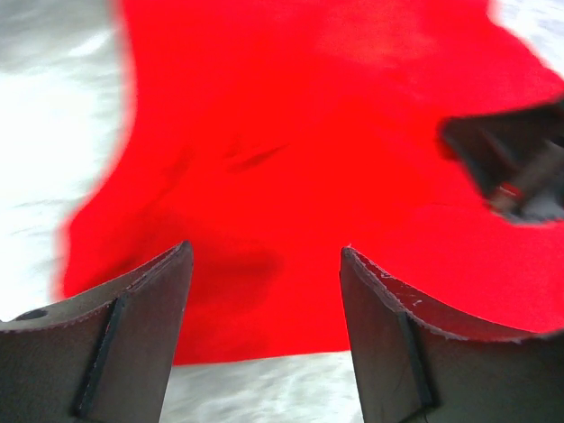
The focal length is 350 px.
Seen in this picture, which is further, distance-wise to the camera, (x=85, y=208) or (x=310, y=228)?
(x=310, y=228)

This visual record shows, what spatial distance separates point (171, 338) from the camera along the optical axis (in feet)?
0.40

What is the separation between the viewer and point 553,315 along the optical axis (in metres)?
0.45

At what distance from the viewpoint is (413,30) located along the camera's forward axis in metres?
0.31

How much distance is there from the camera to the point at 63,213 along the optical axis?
0.594ft

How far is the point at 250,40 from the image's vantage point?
0.747 feet

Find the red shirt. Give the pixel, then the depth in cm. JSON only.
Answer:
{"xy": [307, 129], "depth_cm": 25.3}

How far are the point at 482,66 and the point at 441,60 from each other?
6.7 centimetres

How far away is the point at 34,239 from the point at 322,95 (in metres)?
0.20

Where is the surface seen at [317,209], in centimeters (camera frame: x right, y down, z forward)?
(2.6, -0.1, 25.9)

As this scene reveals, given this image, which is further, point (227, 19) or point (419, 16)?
point (419, 16)

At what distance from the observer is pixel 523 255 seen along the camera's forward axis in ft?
1.35

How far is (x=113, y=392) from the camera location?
81mm

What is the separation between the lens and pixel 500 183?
227 mm

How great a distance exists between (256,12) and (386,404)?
0.23m

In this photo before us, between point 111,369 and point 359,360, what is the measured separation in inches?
2.93

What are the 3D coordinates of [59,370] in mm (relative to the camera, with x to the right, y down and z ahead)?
(-39, 28, 61)
